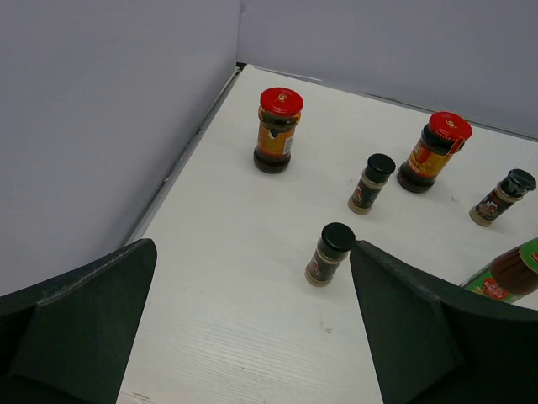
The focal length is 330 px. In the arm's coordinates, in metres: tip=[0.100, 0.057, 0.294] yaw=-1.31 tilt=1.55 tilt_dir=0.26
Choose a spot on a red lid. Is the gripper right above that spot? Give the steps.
Red lid: pixel (282, 101)
Where the gripper would land: (235, 377)
Error right in the picture ≈ 0.045 m
Error up in the picture ≈ 0.349 m
Picture right, in the arm's axes = (cos(yaw), sin(yaw)) = (cos(-1.31), sin(-1.31)) = (0.258, -0.966)
Picture up, in the arm's axes = (-sin(yaw), cos(yaw)) = (0.966, 0.258)
Move = error right × picture right + error up × picture up = 0.045 × (0.258, -0.966) + 0.349 × (0.966, 0.258) = (0.349, 0.047) m
New position = tip + move = (0.100, 0.057) + (0.349, 0.047) = (0.449, 0.104) m
Distance to move = √(0.349² + 0.047²) = 0.352 m
Lined up (within 0.02 m)? 0.352 ≥ 0.02, so no
